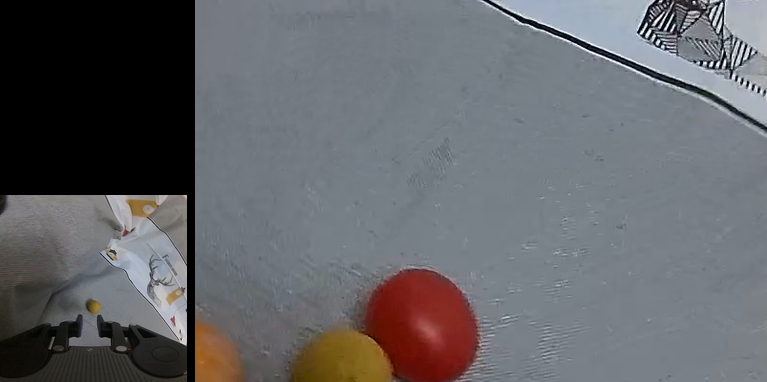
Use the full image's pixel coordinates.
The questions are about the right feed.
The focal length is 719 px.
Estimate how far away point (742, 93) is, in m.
0.33
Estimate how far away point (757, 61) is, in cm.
35.8
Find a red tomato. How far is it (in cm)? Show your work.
Pixel: (424, 326)
Edges: (388, 278), (461, 377)
Size in the image = √((461 - 388)² + (377 - 278)²) = 123 px
Physical size ≈ 3.5 cm
Distance = focal length · physical size / size in the image = 719 · 3.5 / 123 = 20.5 cm
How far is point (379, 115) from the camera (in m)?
0.28
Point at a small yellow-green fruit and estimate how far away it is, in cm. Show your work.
Pixel: (340, 378)
Edges: (288, 380), (393, 380)
Size in the image = 393 - 288 = 105 px
Physical size ≈ 2.8 cm
Distance = focal length · physical size / size in the image = 719 · 2.8 / 105 = 19.2 cm
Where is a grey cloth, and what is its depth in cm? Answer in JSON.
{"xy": [613, 265], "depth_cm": 25.0}
